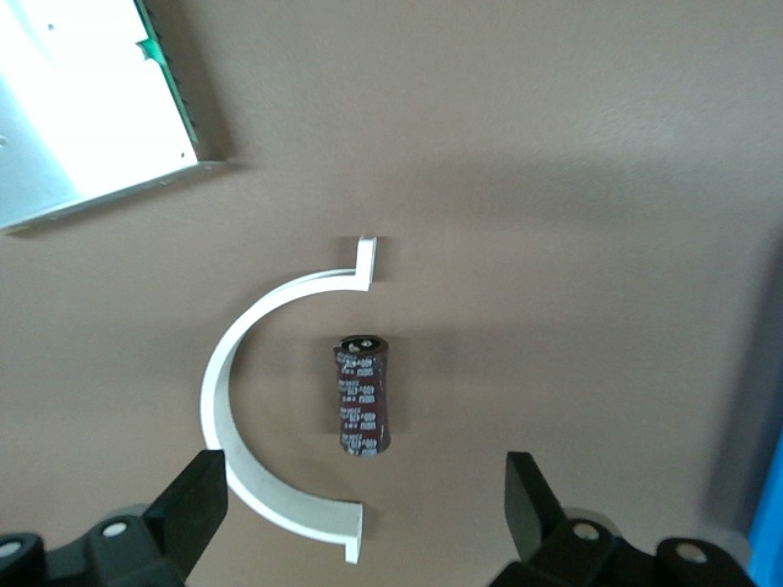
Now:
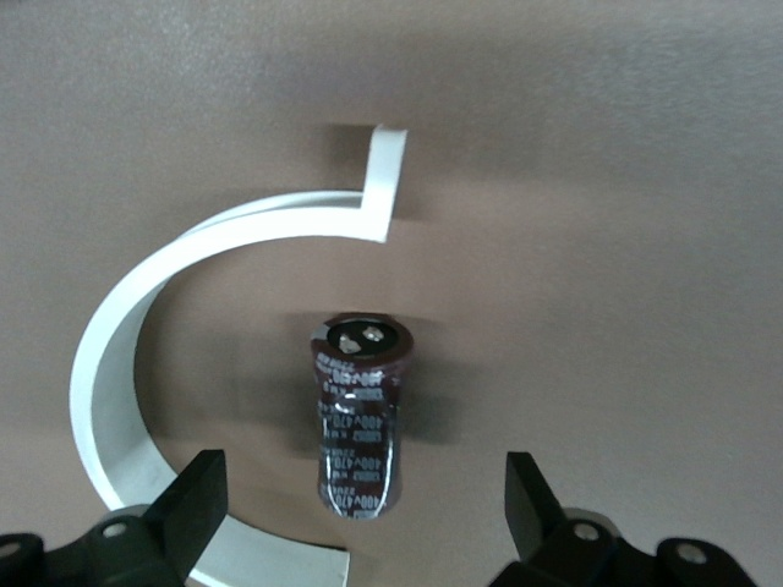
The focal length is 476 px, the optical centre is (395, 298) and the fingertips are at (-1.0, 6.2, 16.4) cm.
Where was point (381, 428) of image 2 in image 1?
[374, 393]
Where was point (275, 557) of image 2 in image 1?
[314, 506]
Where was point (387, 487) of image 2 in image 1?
[382, 432]
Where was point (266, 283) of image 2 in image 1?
[305, 321]
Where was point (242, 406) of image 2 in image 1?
[293, 395]
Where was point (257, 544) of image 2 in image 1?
[301, 500]
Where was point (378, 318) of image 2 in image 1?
[369, 336]
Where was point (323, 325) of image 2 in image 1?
[339, 341]
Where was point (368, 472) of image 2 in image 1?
[369, 423]
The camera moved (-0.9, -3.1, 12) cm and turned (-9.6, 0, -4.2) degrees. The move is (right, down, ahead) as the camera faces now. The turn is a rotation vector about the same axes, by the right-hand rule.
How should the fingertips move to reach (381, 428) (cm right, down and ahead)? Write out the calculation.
Match in image 1: (374, 393)
Lens distortion: small
Without the rotation = (374, 393) rotated by (9.6, 0, 4.2) degrees = (371, 310)
Shift in y = 310 − 428 = -118 px
Pixels from centre = 310 − 298 = 12 px
Depth = (focal length × move down − pixels from centre × move ahead) ÷ shift = (476 × (-3.1) − 12 × 12) ÷ (-118) = (-1475.6 − 144) ÷ (-118) = -1619.6 ÷ (-118) = 13.7 cm
Right of the camera = (x − centre x) × depth ÷ focal length = (381 − 395) × 13.7 ÷ 476 = -0.4 cm
Down from the camera = (y − centre y) × depth ÷ focal length = (428 − 298) × 13.7 ÷ 476 = 3.7 cm
Offset = (right, down, depth) − fingertips = (-0.4, 3.7, 13.7) − (-1.0, 6.2, 16.4) = (0.6, -2.5, -2.7) cm
Between the fingers? no
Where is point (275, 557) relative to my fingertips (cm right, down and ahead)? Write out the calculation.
Match in image 1: (314, 506)
Lens distortion: small
Without the rotation = (314, 506) rotated by (9.6, 0, 4.2) degrees = (307, 411)
Shift in y = 411 − 557 = -146 px
Pixels from centre = 411 − 298 = 113 px
Depth = (focal length × move down − pixels from centre × move ahead) ÷ shift = (476 × (-3.1) − 113 × 12) ÷ (-146) = (-1475.6 − 1356) ÷ (-146) = -2831.6 ÷ (-146) = 19.4 cm
Right of the camera = (x − centre x) × depth ÷ focal length = (275 − 395) × 19.4 ÷ 476 = -4.9 cm
Down from the camera = (y − centre y) × depth ÷ focal length = (557 − 298) × 19.4 ÷ 476 = 10.6 cm
Offset = (right, down, depth) − fingertips = (-4.9, 10.6, 19.4) − (-1.0, 6.2, 16.4) = (-3.9, 4.4, 3.0) cm
Between the fingers? no
